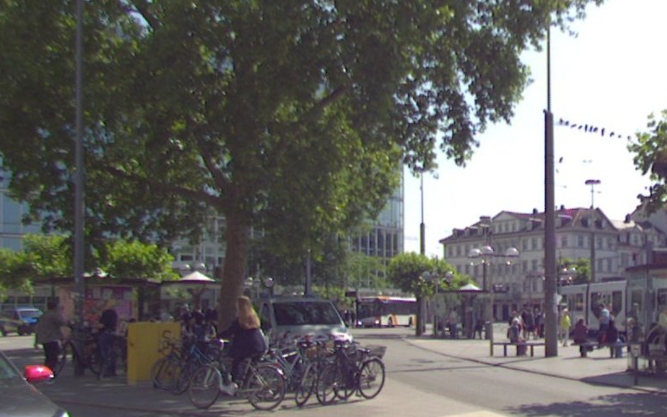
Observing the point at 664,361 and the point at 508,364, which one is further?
the point at 508,364

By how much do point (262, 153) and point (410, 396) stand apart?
9.12m

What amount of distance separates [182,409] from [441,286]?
38760 mm

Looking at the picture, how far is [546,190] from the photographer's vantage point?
28.6 m

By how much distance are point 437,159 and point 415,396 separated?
14617 mm

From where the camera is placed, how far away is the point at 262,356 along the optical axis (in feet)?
46.5

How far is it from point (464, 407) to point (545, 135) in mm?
16452

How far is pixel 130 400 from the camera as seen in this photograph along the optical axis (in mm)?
16491

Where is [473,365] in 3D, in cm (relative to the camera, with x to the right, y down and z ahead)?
(454, 493, 2763)

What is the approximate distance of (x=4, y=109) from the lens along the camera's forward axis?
1069 inches

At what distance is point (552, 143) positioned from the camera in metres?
28.8

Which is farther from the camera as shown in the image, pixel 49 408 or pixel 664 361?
pixel 664 361

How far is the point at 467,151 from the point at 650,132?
10921mm

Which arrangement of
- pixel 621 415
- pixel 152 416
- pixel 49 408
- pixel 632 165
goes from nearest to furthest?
pixel 621 415 < pixel 152 416 < pixel 49 408 < pixel 632 165

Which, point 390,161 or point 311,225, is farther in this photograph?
point 390,161

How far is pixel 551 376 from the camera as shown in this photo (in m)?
21.6

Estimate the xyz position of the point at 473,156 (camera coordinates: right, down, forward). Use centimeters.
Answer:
(474, -173, 2920)

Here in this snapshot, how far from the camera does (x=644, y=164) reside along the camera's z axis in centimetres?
1731

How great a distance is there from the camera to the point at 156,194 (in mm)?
28055

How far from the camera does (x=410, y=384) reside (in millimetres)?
19272

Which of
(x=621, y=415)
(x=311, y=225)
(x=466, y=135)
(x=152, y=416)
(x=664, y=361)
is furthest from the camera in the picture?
(x=466, y=135)

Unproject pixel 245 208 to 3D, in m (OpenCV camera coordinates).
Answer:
(-2.38, 0.03, 25.85)

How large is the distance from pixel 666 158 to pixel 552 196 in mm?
11452
